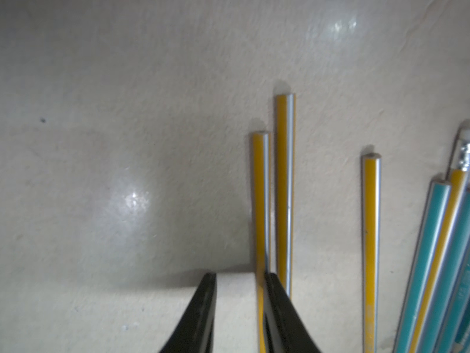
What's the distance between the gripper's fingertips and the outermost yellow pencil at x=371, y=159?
about 8.1 cm

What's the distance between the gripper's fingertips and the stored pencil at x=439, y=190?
about 11.0 cm

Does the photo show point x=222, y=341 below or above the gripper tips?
below

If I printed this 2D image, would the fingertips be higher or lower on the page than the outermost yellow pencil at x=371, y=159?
lower

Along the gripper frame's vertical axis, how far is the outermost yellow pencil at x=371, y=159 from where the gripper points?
up by 5.3 cm

